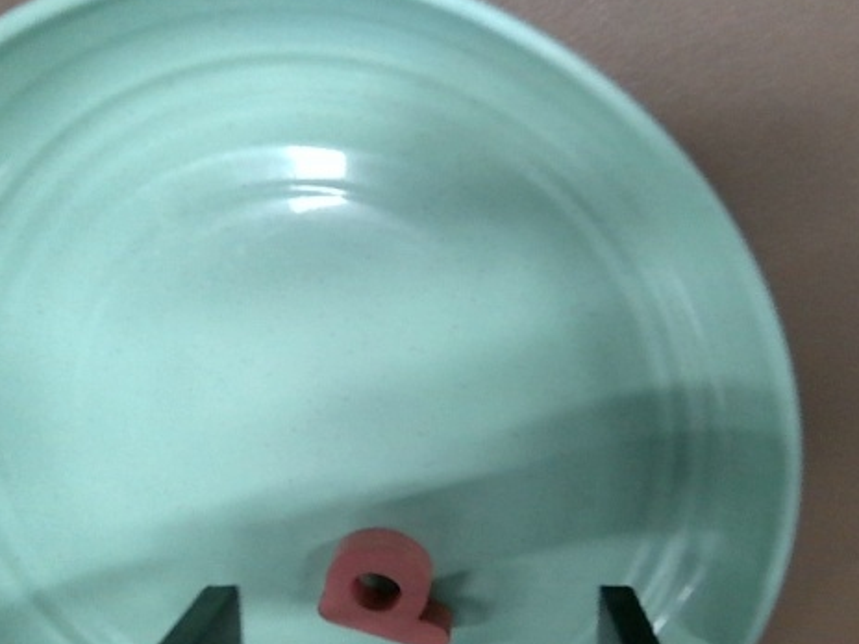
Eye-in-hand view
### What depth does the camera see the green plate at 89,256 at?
14.8 centimeters.

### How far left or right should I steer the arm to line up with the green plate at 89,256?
Left: 6.8 centimeters.

